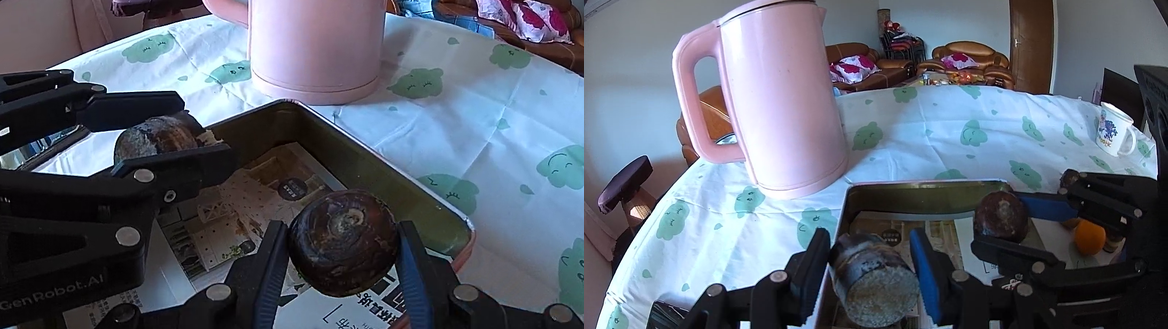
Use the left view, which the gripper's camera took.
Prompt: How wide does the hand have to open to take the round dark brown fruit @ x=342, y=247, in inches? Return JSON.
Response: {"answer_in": 1.5}

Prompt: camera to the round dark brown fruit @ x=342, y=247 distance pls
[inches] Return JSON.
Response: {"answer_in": 4.0}

